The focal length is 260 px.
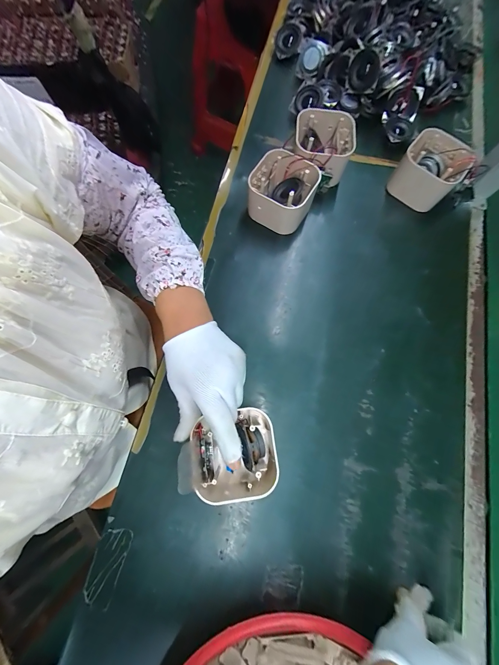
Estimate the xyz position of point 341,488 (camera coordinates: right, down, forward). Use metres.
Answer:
(0.113, 0.192, 0.318)

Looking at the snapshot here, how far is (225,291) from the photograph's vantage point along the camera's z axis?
1.259 ft

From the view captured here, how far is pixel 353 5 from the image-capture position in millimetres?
452

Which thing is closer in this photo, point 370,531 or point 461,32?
point 370,531

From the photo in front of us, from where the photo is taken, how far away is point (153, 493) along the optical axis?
312mm

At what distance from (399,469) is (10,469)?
392 mm

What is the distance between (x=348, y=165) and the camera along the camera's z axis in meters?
0.457

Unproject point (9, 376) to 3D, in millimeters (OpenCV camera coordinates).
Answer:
(-168, 31, 181)

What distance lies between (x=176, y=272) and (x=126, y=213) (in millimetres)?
101

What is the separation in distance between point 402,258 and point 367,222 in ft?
0.271

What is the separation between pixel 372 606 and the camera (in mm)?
285

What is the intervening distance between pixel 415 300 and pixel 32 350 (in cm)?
45.6

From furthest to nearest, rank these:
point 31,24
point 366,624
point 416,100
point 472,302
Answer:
1. point 31,24
2. point 416,100
3. point 472,302
4. point 366,624

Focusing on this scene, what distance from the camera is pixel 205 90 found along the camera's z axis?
1.115m

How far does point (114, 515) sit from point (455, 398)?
0.454 metres

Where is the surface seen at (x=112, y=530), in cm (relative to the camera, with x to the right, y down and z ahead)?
(-15.8, 22.9, 30.0)

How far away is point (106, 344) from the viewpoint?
0.817 feet

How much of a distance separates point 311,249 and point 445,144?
250 mm

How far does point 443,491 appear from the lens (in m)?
0.317

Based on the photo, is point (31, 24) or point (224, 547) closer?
point (224, 547)

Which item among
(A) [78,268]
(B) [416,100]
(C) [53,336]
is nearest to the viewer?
(C) [53,336]

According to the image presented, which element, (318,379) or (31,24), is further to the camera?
(31,24)

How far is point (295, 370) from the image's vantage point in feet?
1.162
